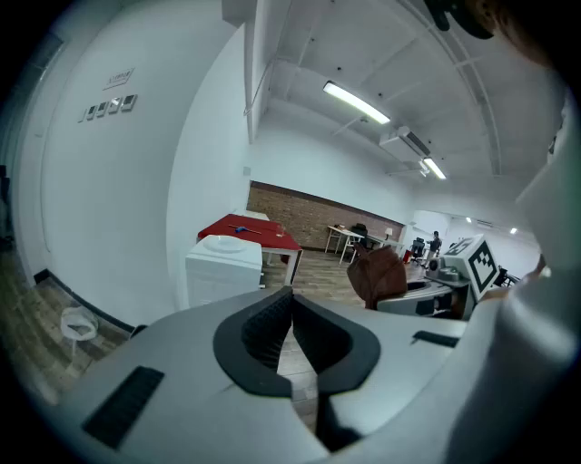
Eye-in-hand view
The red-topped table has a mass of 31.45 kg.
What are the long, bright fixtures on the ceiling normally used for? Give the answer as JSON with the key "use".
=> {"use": "lighting the room"}
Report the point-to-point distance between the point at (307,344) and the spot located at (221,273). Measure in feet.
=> 1.5 feet
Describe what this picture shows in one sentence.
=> A fisheye view past a gripper's black fingers shows a large white-walled room with a wooden floor, a red-topped table, desks and chairs further back, and bright ceiling lights.
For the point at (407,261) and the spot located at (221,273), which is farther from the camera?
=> the point at (407,261)
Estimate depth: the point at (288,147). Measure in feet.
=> 9.0 feet
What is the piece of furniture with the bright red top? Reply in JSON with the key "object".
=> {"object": "table"}
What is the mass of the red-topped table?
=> 31.45 kg
